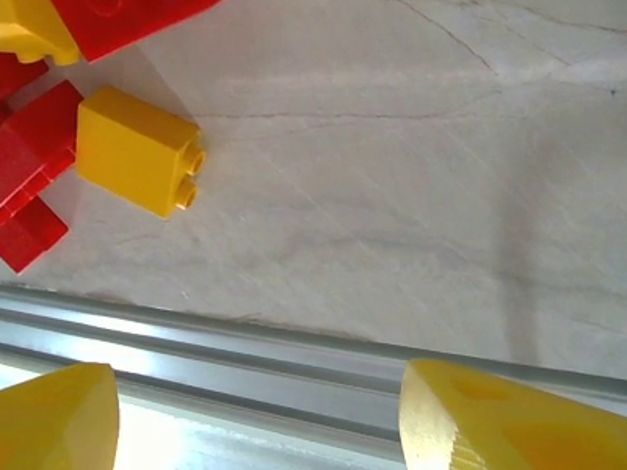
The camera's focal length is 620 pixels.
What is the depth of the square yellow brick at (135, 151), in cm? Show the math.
Actual span ≈ 4.1 cm
Edge pixels: (79, 126), (192, 176)
Span in the image = √((192 − 79)² + (176 − 126)²) = 124 px
Depth = focal length × actual span ÷ span in the image = 620 × 4.1 ÷ 124 = 20.5 cm
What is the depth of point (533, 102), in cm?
15.5
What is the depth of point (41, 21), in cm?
17.8
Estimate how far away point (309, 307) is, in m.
0.229
